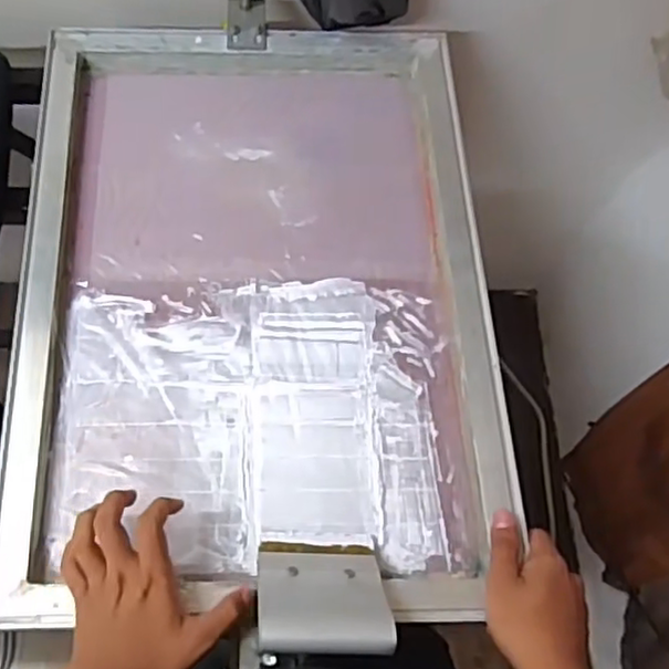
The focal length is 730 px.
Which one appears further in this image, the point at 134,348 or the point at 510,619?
the point at 134,348

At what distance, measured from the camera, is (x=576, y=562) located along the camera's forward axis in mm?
1498

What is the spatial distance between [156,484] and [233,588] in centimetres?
12.9

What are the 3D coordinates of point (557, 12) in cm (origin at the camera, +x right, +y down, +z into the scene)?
(33.8, -49.6, 121.5)

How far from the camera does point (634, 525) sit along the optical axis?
1.22 metres

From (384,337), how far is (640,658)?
0.80 m

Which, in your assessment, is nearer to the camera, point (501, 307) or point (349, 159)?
point (349, 159)

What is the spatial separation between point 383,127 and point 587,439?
77.5cm

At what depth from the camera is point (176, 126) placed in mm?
828

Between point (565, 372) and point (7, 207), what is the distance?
1.20m

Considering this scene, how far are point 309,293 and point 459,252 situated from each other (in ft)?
0.53

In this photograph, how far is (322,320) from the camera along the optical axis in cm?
73.9

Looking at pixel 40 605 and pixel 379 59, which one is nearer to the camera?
pixel 40 605

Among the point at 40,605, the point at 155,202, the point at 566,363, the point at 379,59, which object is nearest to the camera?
the point at 40,605

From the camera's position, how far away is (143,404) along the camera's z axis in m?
0.67

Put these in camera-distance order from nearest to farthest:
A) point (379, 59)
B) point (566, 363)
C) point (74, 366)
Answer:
point (74, 366), point (379, 59), point (566, 363)

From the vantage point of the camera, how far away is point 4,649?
1.30m

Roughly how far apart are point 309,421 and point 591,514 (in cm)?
85.2

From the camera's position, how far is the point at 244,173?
2.664 ft

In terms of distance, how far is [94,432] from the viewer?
2.143 ft

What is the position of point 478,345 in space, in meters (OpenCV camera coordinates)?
(0.134, 0.012, 0.719)

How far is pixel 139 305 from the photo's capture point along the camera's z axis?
0.71m

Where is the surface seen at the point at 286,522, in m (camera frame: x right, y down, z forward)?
(-0.045, 0.170, 0.644)
